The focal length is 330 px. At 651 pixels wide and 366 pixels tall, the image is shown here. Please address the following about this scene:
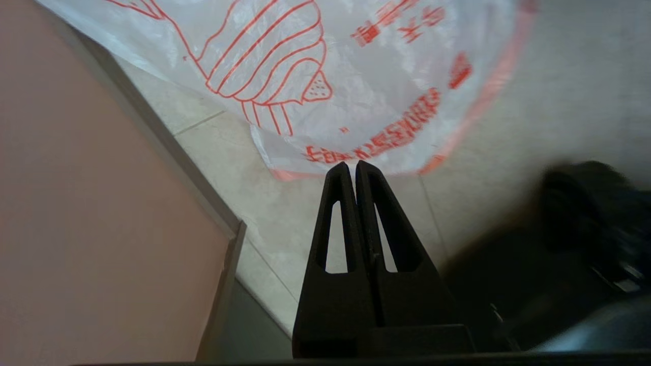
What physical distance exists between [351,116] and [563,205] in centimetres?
34.5

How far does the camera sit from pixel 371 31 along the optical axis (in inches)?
14.50

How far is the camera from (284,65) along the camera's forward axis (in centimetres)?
38.5

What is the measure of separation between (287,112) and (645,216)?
451mm

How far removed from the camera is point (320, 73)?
388 millimetres

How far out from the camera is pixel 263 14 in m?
0.365

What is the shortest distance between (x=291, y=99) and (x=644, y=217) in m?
0.449

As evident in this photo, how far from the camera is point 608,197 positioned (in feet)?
1.371

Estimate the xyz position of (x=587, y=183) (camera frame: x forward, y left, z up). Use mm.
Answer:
(440, -357, 5)

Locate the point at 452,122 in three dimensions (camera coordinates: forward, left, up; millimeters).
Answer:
(412, -161, 82)

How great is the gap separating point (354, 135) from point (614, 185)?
35.3 cm

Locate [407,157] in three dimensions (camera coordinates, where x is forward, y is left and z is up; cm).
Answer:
(40.9, -10.3, 3.6)

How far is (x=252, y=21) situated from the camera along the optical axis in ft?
1.207

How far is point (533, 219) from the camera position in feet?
1.794

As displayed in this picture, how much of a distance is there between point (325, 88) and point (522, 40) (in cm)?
26.3

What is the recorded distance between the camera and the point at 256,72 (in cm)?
38.7

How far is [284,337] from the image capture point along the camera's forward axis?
68.3 cm
